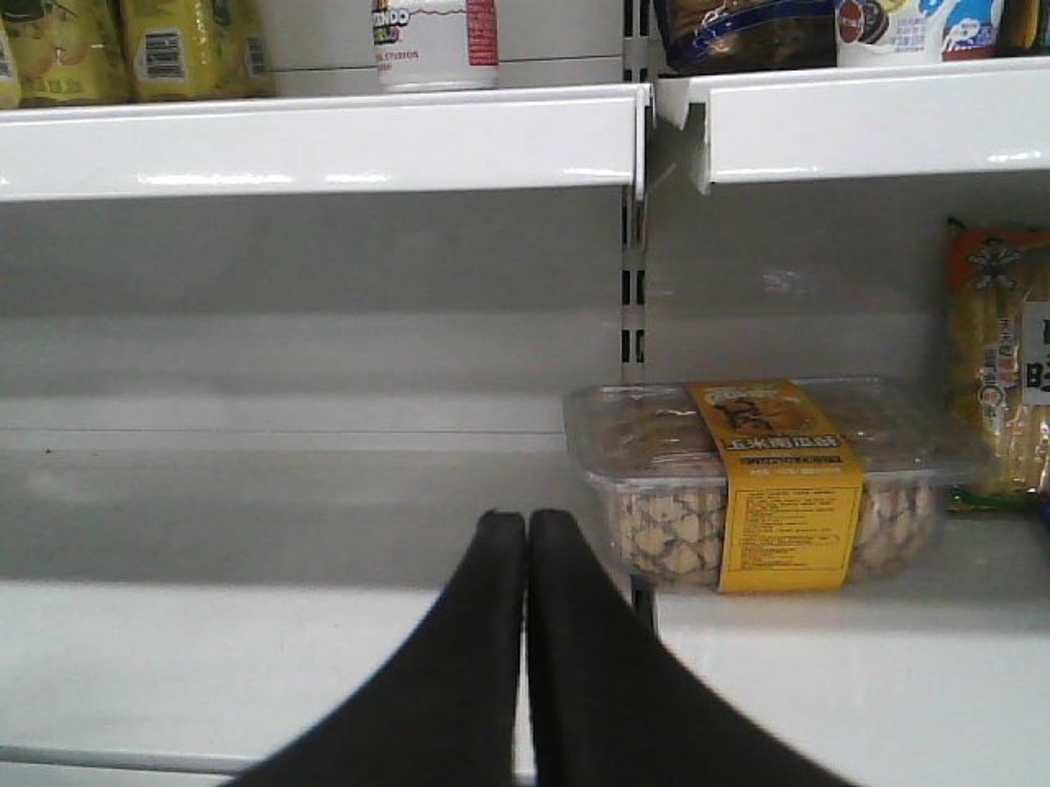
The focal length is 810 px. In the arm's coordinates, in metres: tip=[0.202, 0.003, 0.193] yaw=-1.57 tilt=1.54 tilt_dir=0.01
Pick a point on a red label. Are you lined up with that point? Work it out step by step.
Red label: pixel (483, 41)
Spot straight below the gripper: below the image
Error right in the image ≈ -0.014 m
Error up in the image ≈ 0.265 m
Image right, in the arm's axes = (cos(yaw), sin(yaw)) = (cos(-1.57), sin(-1.57)) = (0.001, -1.000)
Image up, in the arm's axes = (-sin(yaw), cos(yaw)) = (1.000, 0.001)
Move = error right × image right + error up × image up = -0.014 × (0.001, -1.000) + 0.265 × (1.000, 0.001) = (0.265, 0.014) m
Target = tip + move = (0.202, 0.003) + (0.265, 0.014) = (0.467, 0.017) m
Distance to move = √(0.265² + 0.014²) = 0.265 m
Lined up (within 0.02 m)? 0.265 ≥ 0.02, so no
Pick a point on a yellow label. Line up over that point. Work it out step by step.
Yellow label: pixel (796, 476)
Spot straight below the gripper: below the image
Error right in the image ≈ 0.147 m
Error up in the image ≈ 0.287 m
Image right, in the arm's axes = (cos(yaw), sin(yaw)) = (cos(-1.57), sin(-1.57)) = (0.001, -1.000)
Image up, in the arm's axes = (-sin(yaw), cos(yaw)) = (1.000, 0.001)
Move = error right × image right + error up × image up = 0.147 × (0.001, -1.000) + 0.287 × (1.000, 0.001) = (0.287, -0.147) m
Target = tip + move = (0.202, 0.003) + (0.287, -0.147) = (0.489, -0.144) m
Distance to move = √(0.287² + (-0.147)²) = 0.322 m
Lined up before the move (within 0.02 m)? 0.322 ≥ 0.02, so no
